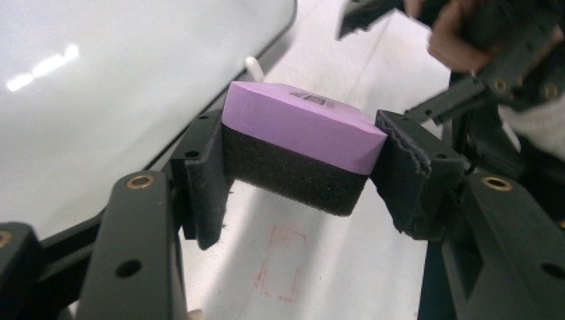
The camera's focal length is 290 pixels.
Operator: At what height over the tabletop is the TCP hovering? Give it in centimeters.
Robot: 10.1 centimetres.
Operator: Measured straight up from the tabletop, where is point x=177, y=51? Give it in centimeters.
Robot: 5.9 centimetres.
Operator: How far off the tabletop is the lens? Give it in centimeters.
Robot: 18.4 centimetres.
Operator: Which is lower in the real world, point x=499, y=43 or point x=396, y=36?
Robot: Point x=396, y=36.
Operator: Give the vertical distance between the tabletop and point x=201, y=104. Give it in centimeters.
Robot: 3.1 centimetres.
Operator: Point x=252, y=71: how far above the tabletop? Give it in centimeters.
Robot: 3.0 centimetres.
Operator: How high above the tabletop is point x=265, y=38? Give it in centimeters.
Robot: 3.3 centimetres.
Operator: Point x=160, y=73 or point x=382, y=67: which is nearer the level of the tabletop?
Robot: Point x=382, y=67.
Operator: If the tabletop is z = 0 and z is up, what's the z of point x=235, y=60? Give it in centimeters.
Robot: 3.6 centimetres.
